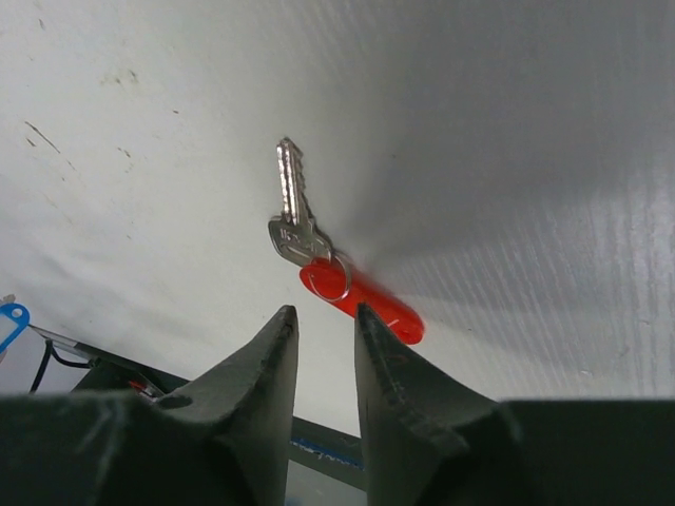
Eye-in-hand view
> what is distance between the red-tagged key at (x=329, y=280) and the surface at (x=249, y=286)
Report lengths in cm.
6.2 cm.
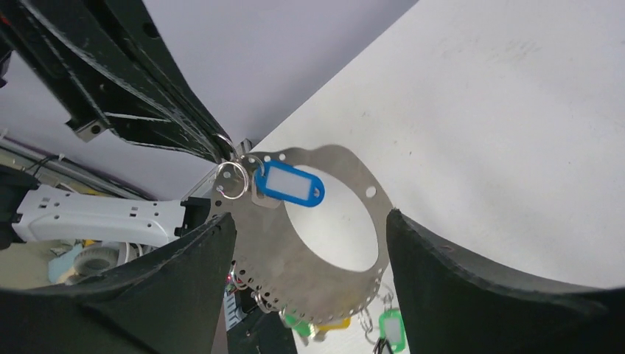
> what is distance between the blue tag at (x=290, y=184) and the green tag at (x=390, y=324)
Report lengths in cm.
24.9 cm.
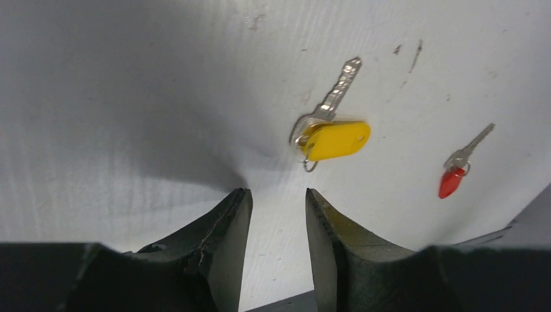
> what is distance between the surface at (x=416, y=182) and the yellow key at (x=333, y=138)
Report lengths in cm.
12.5 cm.
